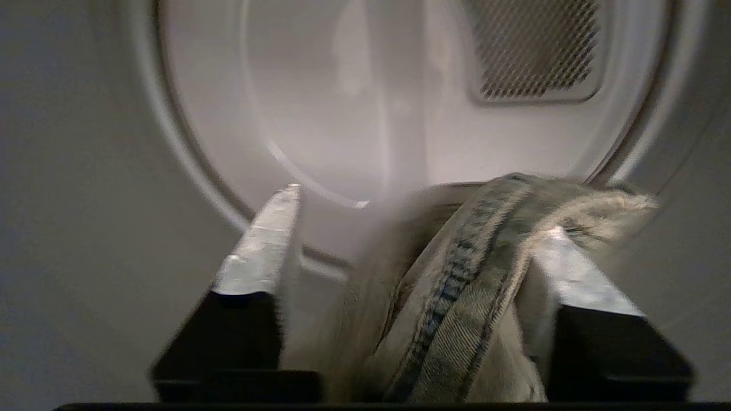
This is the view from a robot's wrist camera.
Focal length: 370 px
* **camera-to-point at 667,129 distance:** 448 millimeters
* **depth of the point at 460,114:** 503 millimeters
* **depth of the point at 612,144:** 487 millimeters
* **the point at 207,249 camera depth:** 518 millimeters
